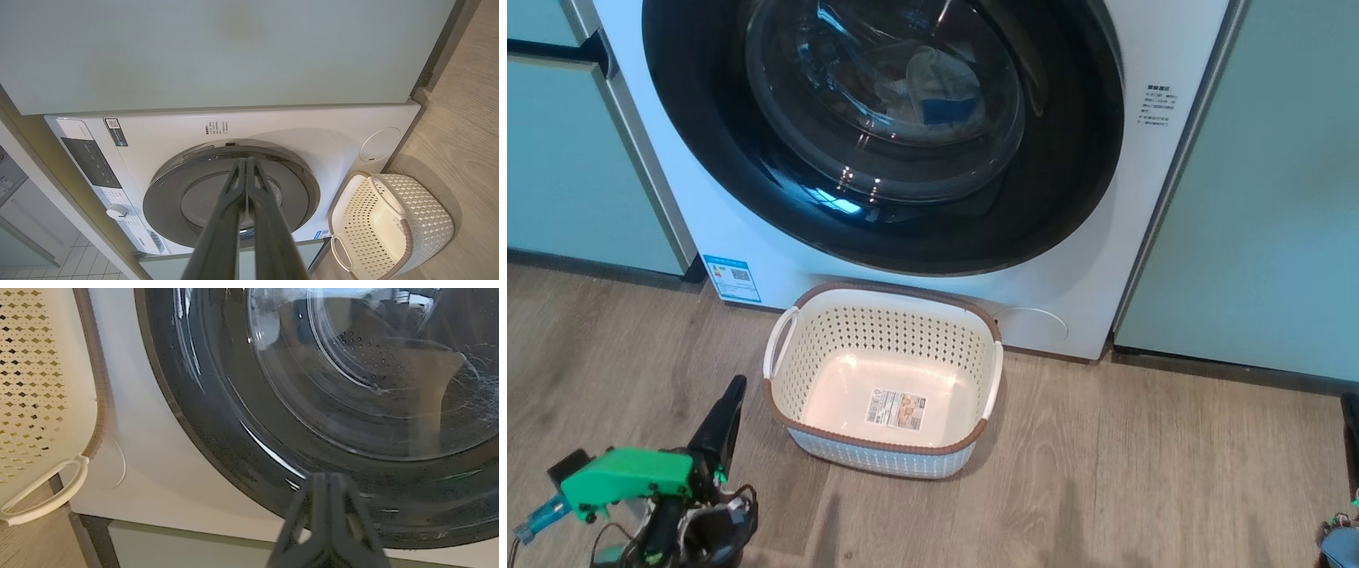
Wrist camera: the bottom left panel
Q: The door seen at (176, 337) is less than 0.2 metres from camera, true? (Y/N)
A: N
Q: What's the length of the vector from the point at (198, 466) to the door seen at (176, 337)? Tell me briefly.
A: ~0.172 metres
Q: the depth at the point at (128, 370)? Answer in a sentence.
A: The camera is 0.522 metres from the point at (128, 370).
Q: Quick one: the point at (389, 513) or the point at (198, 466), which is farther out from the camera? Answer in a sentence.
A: That would be the point at (198, 466).
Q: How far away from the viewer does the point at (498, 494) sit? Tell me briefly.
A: Roughly 0.396 metres from the viewpoint.
